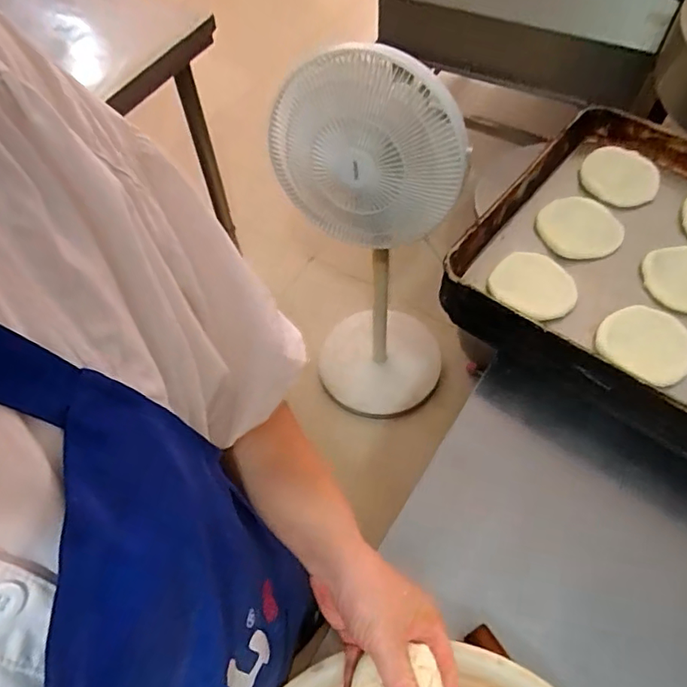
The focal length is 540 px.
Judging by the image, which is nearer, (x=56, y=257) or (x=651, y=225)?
(x=56, y=257)

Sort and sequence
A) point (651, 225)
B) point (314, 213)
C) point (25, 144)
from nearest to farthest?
point (25, 144) → point (651, 225) → point (314, 213)

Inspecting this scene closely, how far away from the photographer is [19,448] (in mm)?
177

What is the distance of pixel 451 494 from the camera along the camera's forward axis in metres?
0.708

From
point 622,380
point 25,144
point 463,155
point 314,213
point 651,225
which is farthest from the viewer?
point 314,213

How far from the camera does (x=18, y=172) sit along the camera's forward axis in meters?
0.198

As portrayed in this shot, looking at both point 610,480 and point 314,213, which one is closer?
point 610,480

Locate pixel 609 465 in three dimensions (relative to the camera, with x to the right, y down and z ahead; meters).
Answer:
(0.312, 0.143, 0.634)

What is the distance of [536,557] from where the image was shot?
0.676 metres

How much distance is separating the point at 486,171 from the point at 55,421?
4.413ft

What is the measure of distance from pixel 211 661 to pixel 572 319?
0.554 metres

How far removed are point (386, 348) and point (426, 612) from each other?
1216 mm

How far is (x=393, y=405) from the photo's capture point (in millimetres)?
1502

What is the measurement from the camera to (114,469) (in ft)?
0.670

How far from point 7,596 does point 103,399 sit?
7.4 centimetres

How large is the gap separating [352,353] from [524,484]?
3.017 feet

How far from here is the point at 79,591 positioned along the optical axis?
16.9 centimetres

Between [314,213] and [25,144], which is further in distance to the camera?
[314,213]

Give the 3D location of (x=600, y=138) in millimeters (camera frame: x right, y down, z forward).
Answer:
(381, -304, 824)

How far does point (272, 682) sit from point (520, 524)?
0.397 m

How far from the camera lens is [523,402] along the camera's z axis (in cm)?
67.4

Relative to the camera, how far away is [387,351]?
1.580 meters

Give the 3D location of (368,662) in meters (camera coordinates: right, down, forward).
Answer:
(0.018, 0.228, 0.378)
